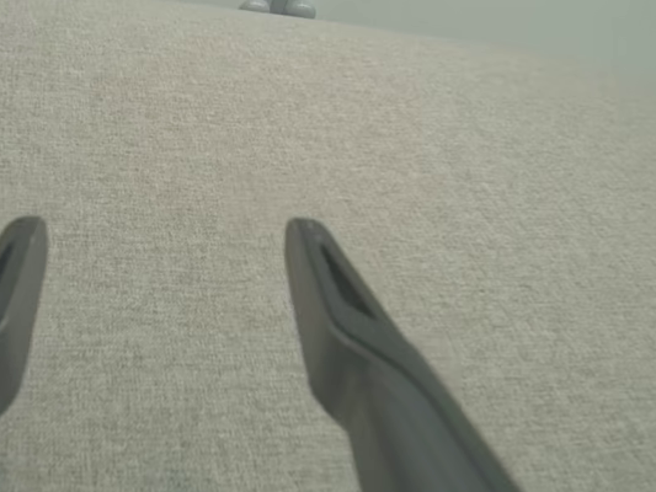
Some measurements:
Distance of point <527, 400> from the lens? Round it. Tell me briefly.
Point <527, 400> lies at roughly 0.20 metres from the camera.
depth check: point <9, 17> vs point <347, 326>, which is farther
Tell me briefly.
Of point <9, 17> and point <347, 326>, the camera is farther from point <9, 17>.
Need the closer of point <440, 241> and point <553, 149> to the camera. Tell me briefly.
Checking point <440, 241> against point <553, 149>, the one with less depth is point <440, 241>.
